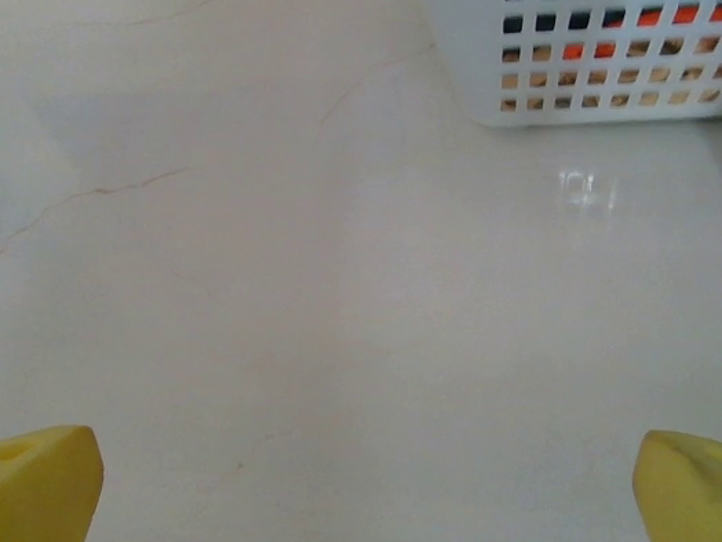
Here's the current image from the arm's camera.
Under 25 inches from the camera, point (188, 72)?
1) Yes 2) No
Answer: 1) Yes
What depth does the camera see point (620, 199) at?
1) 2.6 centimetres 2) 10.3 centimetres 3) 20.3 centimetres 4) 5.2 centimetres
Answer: 3) 20.3 centimetres
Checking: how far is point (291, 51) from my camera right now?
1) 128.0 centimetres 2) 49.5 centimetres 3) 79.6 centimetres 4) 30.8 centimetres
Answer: 4) 30.8 centimetres
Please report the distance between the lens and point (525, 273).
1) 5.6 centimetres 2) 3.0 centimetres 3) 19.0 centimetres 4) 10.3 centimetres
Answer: 3) 19.0 centimetres
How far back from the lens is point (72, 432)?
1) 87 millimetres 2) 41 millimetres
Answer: 1) 87 millimetres
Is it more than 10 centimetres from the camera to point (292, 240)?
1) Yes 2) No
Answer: 1) Yes
